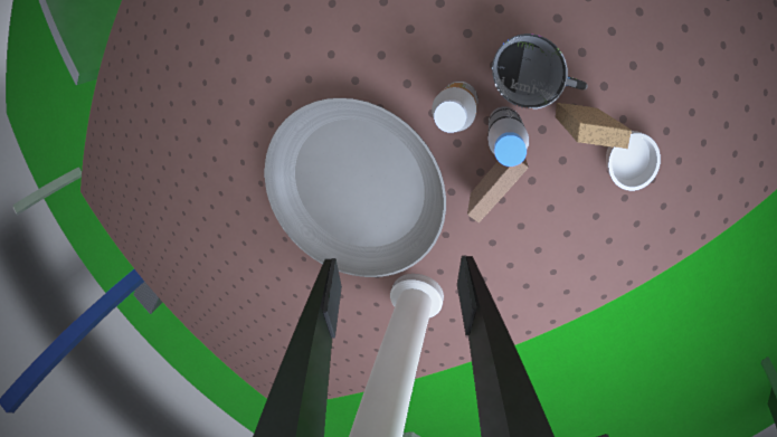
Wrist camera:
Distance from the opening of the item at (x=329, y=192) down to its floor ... 35 mm
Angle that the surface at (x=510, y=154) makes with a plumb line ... 90°
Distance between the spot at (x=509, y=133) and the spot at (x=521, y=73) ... 121 mm
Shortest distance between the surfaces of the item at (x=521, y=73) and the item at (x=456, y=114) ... 27 mm
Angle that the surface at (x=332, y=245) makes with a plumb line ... 54°
